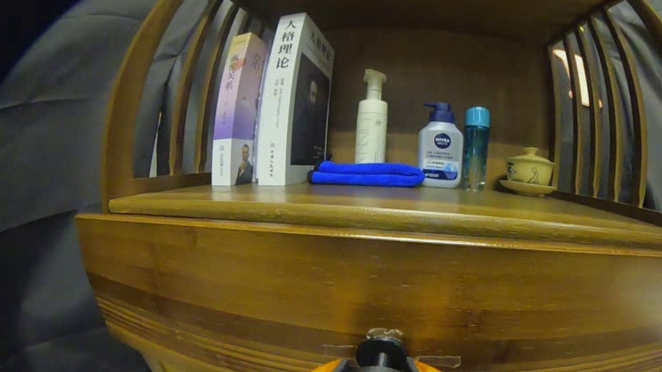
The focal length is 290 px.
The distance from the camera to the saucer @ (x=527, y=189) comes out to 35.1 cm.
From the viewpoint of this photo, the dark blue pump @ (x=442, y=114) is 37.5 cm away.
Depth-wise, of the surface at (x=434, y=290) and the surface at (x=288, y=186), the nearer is the surface at (x=434, y=290).
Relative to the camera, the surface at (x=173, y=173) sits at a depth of 32.2 cm.
